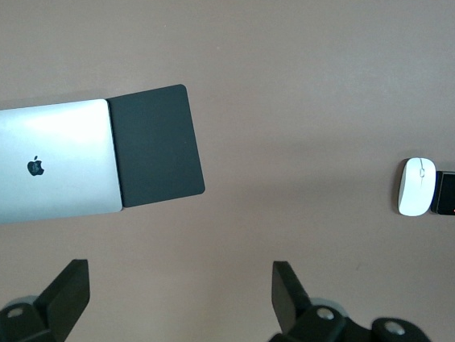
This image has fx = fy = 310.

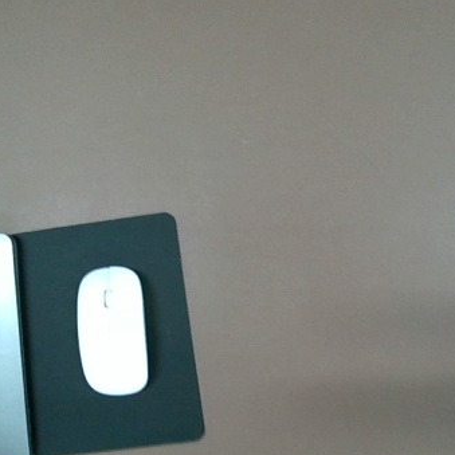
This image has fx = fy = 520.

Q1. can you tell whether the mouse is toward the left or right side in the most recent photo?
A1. left

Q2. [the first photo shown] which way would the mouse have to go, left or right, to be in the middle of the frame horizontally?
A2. left

